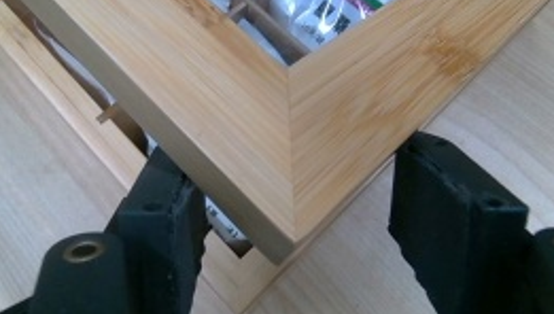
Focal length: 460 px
Estimate the camera's range to the point at (310, 221). Answer in centimeters. A rough figure will do. Format: JSON
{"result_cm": 7}

What's the depth of the point at (412, 219) in this frame (centimeters)? A rough figure will do. Format: JSON
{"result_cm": 9}

I want to know how far the point at (476, 177) is from the camera. Answer in centimeters. A rough figure will do. Format: JSON
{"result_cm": 8}

Could you check if the point at (412, 295) is closer to the camera than 50 centimetres? Format: JSON
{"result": true}

